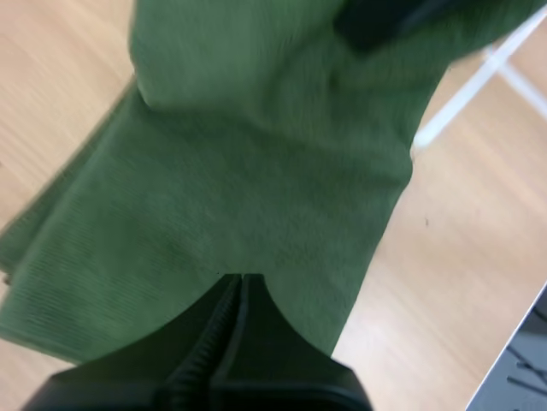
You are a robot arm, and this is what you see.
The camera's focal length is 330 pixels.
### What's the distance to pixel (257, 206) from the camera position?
20.2cm

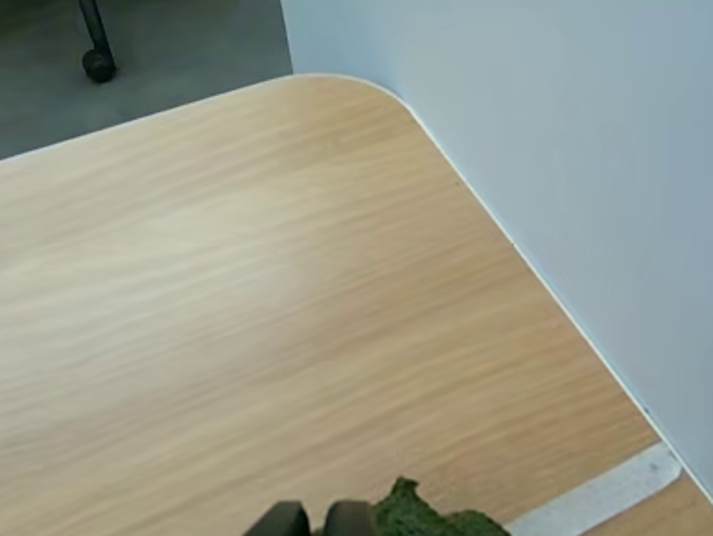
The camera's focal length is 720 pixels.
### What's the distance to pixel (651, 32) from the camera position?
15.0cm

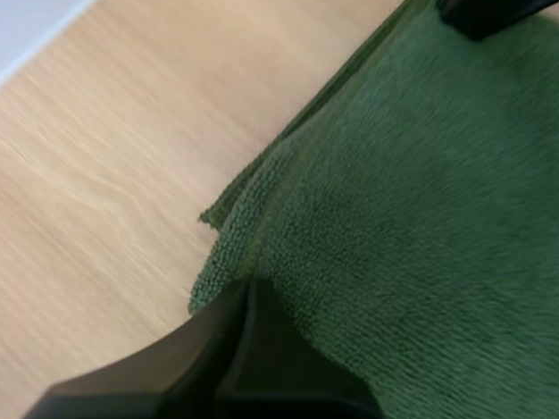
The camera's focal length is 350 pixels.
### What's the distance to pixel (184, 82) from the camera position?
19.6cm

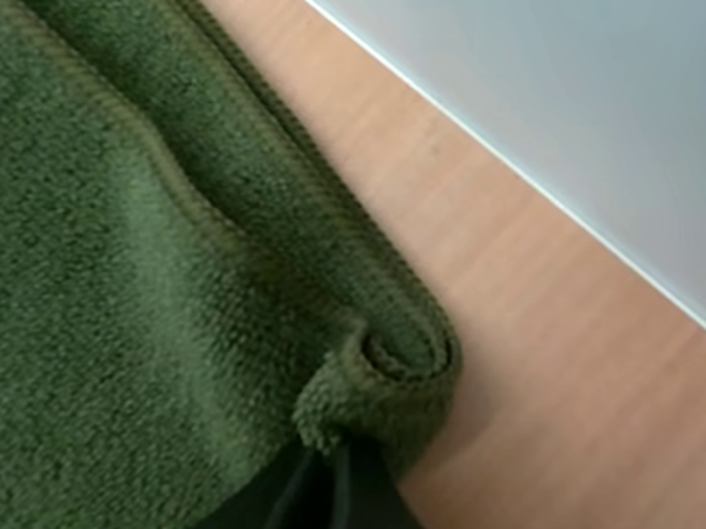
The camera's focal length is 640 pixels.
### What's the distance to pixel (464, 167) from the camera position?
13.9cm

